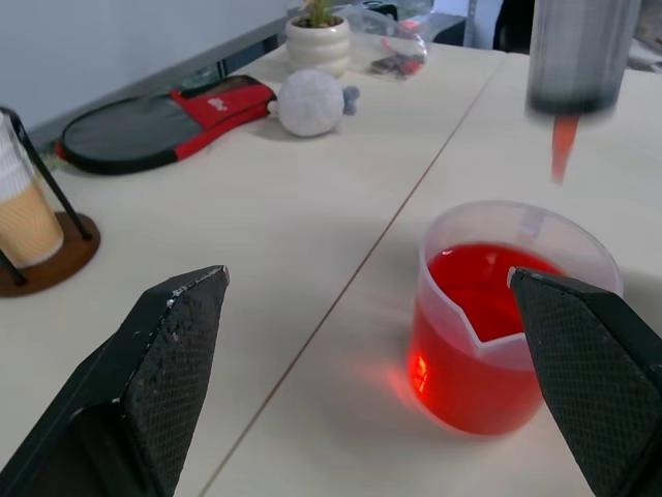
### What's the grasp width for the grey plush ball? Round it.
about 7 centimeters

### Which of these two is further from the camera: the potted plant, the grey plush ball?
the potted plant

